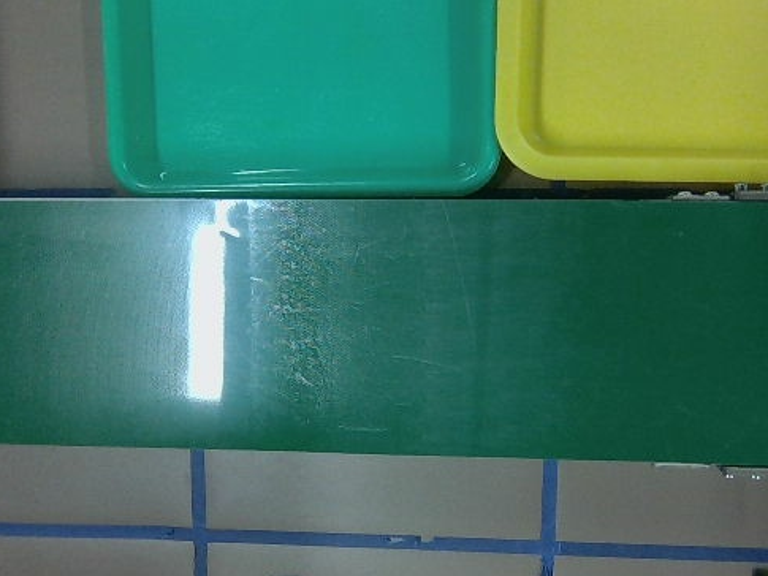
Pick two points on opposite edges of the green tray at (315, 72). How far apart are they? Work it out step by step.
Actual size ≈ 24.7 cm
Edge pixels: (106, 71), (493, 71)
Apparent size = 493 - 106 = 387 px
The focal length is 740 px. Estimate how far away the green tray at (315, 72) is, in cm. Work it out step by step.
Distance from the camera = focal length * actual size / apparent size = 740 * 24.7 / 387 = 47.2 cm
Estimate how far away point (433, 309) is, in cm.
42.7
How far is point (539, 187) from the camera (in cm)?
48.5
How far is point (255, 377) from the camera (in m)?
0.44
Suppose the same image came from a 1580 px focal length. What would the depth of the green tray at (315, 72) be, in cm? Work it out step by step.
Distance from the camera = focal length * actual size / apparent size = 1580 * 24.7 / 387 = 100.8 cm
